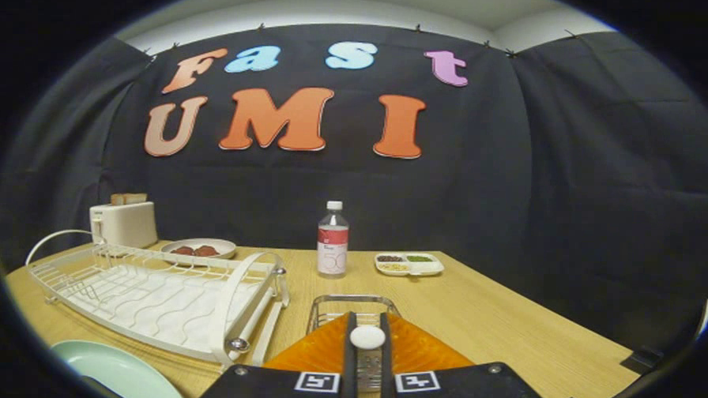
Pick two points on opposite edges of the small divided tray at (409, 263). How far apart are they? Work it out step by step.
Physical span: about 16.9 cm
Opposite edges: (374, 264), (442, 264)
Apparent span = 442 - 374 = 68 px
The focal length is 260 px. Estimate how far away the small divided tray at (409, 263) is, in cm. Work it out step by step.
Depth = focal length * physical span / apparent span = 260 * 16.9 / 68 = 64.6 cm
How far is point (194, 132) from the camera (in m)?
0.669
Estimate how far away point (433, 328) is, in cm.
36.0
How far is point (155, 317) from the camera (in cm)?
25.8
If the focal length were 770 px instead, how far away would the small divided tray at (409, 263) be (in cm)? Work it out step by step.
Depth = focal length * physical span / apparent span = 770 * 16.9 / 68 = 191.4 cm
